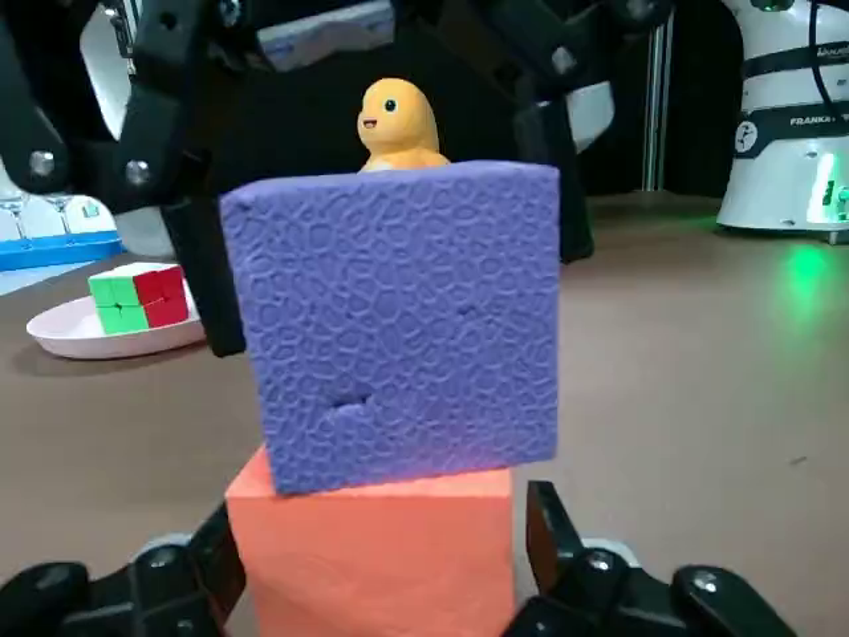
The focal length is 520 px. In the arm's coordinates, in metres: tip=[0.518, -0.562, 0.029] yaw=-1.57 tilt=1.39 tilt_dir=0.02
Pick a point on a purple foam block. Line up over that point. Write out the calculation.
Purple foam block: pixel (397, 320)
Where the gripper would land: (409, 573)
Gap right in the picture ~ 0.010 m, ignoring height (the point only appears left of the landing spot because of the viewpoint)
Gap up in the picture ~ -0.044 m, ignoring height (the point only appears above the landing spot because of the viewpoint)
Picture right, in the arm's axes = (cos(yaw), sin(yaw)) = (cos(-1.57), sin(-1.57)) = (0.001, -1.000)
Picture up, in the arm's axes = (-sin(yaw), cos(yaw)) = (1.000, 0.001)
Move = gap right * picture right + gap up * picture up = 0.010 * (0.001, -1.000) + (-0.044) * (1.000, 0.001) = (-0.044, -0.010) m
Target = tip + move = (0.518, -0.562) + (-0.044, -0.010) = (0.474, -0.572) m
Length of the move = sqrt((-0.044)**2 + (-0.010)**2) = 0.045 m
Already lined up (within 0.02 m)? 0.045 >= 0.02, so no
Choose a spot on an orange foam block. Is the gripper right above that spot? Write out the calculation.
Orange foam block: pixel (378, 543)
Where the gripper would land: (409, 573)
Gap right in the picture ~ 0.002 m
Gap up in the picture ~ -0.046 m, ignoring height (the point only appears above the landing spot because of the viewpoint)
Picture right, in the arm's axes = (cos(yaw), sin(yaw)) = (cos(-1.57), sin(-1.57)) = (0.001, -1.000)
Picture up, in the arm's axes = (-sin(yaw), cos(yaw)) = (1.000, 0.001)
Move = gap right * picture right + gap up * picture up = 0.002 * (0.001, -1.000) + (-0.046) * (1.000, 0.001) = (-0.046, -0.002) m
Target = tip + move = (0.518, -0.562) + (-0.046, -0.002) = (0.472, -0.564) m
Length of the move = sqrt((-0.046)**2 + (-0.002)**2) = 0.046 m
Lined up (within 0.02 m)? 0.046 >= 0.02, so no
